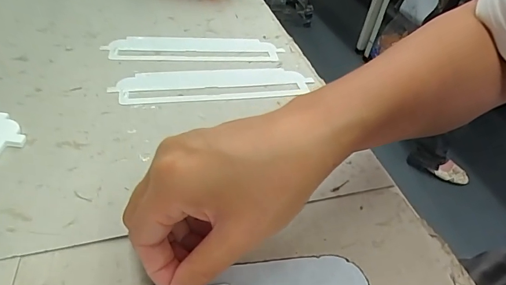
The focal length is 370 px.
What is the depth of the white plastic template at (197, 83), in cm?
35.9
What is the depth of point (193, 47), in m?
0.413
